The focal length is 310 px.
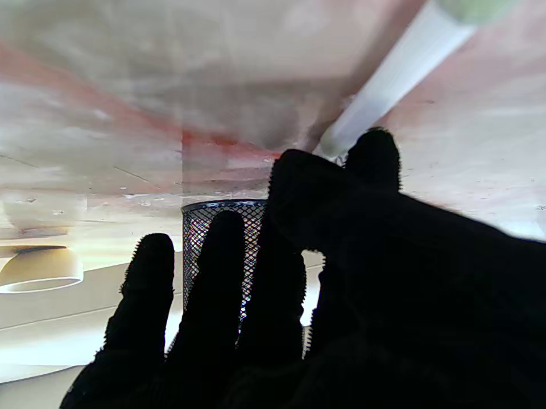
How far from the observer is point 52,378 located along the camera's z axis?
0.41m

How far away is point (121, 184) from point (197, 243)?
80mm

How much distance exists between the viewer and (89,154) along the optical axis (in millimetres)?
107

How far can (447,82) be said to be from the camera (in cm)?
7.4

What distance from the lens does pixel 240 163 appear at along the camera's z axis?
129 millimetres

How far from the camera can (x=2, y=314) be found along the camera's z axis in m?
0.42

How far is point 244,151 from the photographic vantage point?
4.47 inches

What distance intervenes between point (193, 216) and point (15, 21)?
0.585 ft

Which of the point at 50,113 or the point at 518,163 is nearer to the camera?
the point at 50,113

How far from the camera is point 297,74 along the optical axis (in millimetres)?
68

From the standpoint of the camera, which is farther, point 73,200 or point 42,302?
point 42,302

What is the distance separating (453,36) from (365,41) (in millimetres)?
16

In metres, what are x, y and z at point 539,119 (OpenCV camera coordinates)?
(0.086, -0.028, 0.102)

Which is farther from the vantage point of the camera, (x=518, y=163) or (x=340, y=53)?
(x=518, y=163)

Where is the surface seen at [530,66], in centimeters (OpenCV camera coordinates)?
(5.8, -3.1, 7.1)

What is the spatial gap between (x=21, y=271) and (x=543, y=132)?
23.12 inches

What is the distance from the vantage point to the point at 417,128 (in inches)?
4.07

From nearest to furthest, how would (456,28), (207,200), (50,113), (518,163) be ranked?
1. (456,28)
2. (50,113)
3. (518,163)
4. (207,200)

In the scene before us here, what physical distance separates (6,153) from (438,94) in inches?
5.26

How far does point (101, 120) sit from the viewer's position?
3.27 inches

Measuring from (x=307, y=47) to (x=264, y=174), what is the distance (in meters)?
0.09

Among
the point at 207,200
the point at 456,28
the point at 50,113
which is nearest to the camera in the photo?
the point at 456,28

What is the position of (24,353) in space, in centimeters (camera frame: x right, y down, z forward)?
(-33.6, 20.1, 40.6)
